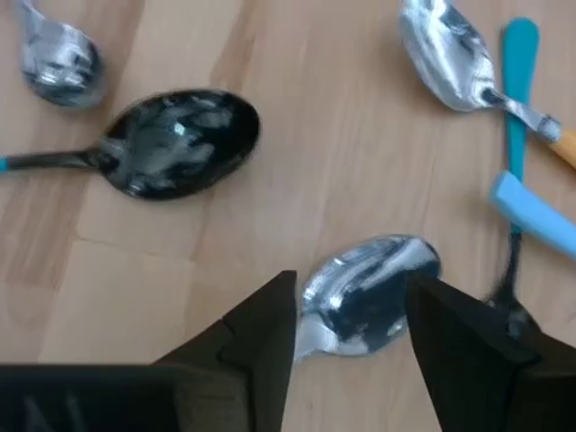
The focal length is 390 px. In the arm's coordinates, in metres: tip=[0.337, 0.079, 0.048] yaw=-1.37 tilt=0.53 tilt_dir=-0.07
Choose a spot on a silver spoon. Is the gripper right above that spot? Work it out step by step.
Silver spoon: at (352, 307)
Where the gripper would land: (323, 282)
Error right in the picture: about 0.011 m
Error up in the picture: about -0.009 m
Picture right, in the arm's axes = (cos(yaw), sin(yaw)) = (cos(-1.37), sin(-1.37)) = (0.199, -0.980)
Picture up, in the arm's axes = (-sin(yaw), cos(yaw)) = (0.980, 0.199)
Move = error right * picture right + error up * picture up = 0.011 * (0.199, -0.980) + (-0.009) * (0.980, 0.199) = (-0.007, -0.013) m
New position = tip + move = (0.337, 0.079) + (-0.007, -0.013) = (0.330, 0.066) m
Distance to move = sqrt((-0.007)^2 + (-0.013)^2) = 0.015 m
Lined up (within 0.02 m)? 0.015 < 0.02, so yes
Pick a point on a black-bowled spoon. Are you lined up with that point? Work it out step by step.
Black-bowled spoon: at (179, 142)
Where the gripper would land: (323, 282)
Error right in the picture: about -0.054 m
Error up in the picture: about 0.050 m
Picture right, in the arm's axes = (cos(yaw), sin(yaw)) = (cos(-1.37), sin(-1.37)) = (0.199, -0.980)
Picture up, in the arm's axes = (-sin(yaw), cos(yaw)) = (0.980, 0.199)
Move = error right * picture right + error up * picture up = -0.054 * (0.199, -0.980) + 0.050 * (0.980, 0.199) = (0.038, 0.063) m
New position = tip + move = (0.337, 0.079) + (0.038, 0.063) = (0.375, 0.142) m
Distance to move = sqrt(0.038^2 + 0.063^2) = 0.074 m
Lined up (within 0.02 m)? 0.074 >= 0.02, so no
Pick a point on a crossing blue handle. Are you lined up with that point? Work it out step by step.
Crossing blue handle: at (522, 208)
Where the gripper would land: (323, 282)
Error right in the picture: about 0.086 m
Error up in the picture: about 0.031 m
Picture right, in the arm's axes = (cos(yaw), sin(yaw)) = (cos(-1.37), sin(-1.37)) = (0.199, -0.980)
Picture up, in the arm's axes = (-sin(yaw), cos(yaw)) = (0.980, 0.199)
Move = error right * picture right + error up * picture up = 0.086 * (0.199, -0.980) + 0.031 * (0.980, 0.199) = (0.047, -0.078) m
New position = tip + move = (0.337, 0.079) + (0.047, -0.078) = (0.384, 0.001) m
Distance to move = sqrt(0.047^2 + (-0.078)^2) = 0.091 m
Lined up (within 0.02 m)? 0.091 >= 0.02, so no
